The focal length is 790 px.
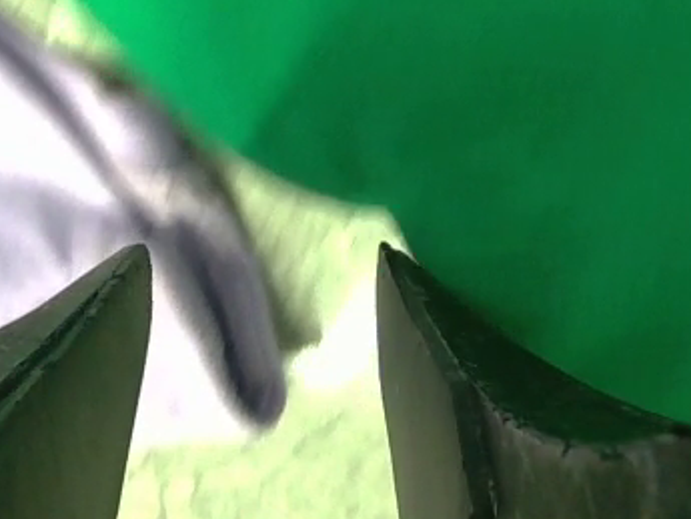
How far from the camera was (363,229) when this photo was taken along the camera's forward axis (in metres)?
0.192

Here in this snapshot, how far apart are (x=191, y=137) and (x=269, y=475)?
0.357 feet

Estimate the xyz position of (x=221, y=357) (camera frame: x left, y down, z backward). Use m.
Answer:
(0.032, 0.025, -0.206)

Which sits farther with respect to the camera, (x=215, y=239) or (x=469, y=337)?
(x=215, y=239)

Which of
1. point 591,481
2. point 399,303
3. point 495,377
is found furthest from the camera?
point 399,303

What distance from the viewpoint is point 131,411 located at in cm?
13.2

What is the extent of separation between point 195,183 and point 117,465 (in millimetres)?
83

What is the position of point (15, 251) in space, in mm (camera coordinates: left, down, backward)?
(90, -2, -210)

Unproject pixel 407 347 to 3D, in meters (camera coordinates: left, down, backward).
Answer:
(-0.008, 0.012, -0.108)

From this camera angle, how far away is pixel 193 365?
0.669 feet

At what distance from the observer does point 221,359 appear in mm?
206

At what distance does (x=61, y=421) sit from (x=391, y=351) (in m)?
0.052

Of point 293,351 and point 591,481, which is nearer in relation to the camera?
point 591,481

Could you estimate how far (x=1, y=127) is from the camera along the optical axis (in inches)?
7.72

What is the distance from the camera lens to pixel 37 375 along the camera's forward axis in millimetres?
86

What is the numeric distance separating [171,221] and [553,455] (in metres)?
0.151

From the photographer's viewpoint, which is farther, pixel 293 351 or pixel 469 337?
pixel 293 351

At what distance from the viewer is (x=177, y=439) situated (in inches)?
8.79

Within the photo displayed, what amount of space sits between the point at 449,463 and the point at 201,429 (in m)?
0.147

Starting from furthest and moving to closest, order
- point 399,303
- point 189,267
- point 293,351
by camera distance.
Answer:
point 293,351, point 189,267, point 399,303

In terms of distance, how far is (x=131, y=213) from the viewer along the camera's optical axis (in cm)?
19.3

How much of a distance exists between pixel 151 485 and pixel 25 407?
0.193 metres

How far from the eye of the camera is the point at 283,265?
20.4 cm
